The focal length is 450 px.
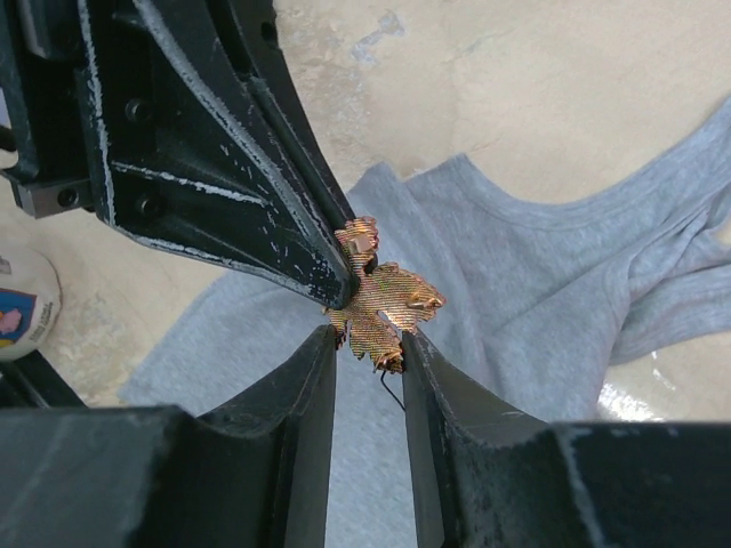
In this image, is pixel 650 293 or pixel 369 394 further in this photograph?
pixel 369 394

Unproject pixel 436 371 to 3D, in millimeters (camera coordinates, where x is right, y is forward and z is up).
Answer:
(14, 100, -20)

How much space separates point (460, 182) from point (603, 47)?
0.16 m

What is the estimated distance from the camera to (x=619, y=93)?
347mm

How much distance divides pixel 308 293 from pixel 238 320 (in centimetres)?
27.6

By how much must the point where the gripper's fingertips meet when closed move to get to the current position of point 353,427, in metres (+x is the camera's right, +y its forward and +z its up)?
(-0.015, 0.197, -0.095)

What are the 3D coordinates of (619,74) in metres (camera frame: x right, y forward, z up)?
(0.193, 0.350, 0.163)

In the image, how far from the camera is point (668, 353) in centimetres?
30.4

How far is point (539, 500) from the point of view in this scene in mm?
36

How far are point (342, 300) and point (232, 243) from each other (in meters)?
0.04

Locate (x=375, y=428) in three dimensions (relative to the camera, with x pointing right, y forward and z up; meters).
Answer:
(0.000, 0.342, -0.113)

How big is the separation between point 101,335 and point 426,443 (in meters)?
0.44

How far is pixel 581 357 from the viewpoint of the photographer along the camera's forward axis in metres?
0.28

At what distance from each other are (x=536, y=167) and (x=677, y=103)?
11.2 centimetres

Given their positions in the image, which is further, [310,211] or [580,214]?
[580,214]

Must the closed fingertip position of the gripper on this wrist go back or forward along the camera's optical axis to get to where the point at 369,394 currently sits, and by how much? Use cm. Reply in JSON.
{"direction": "forward", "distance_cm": 19.9}

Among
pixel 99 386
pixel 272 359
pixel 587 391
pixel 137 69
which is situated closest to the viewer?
pixel 137 69

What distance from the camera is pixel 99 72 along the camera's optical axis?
11.6cm

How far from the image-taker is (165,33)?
0.11 meters

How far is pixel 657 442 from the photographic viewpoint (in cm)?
3.2

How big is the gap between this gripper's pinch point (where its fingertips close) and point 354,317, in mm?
19

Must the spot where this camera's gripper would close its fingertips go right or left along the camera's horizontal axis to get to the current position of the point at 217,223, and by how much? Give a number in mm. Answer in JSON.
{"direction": "left", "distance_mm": 48}

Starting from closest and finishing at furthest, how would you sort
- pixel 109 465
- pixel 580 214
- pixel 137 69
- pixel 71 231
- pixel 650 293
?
pixel 109 465 → pixel 137 69 → pixel 650 293 → pixel 580 214 → pixel 71 231

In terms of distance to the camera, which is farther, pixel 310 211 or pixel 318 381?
pixel 310 211

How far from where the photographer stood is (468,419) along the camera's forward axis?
7.2cm

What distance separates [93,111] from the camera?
121 millimetres

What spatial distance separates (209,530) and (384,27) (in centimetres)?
45.4
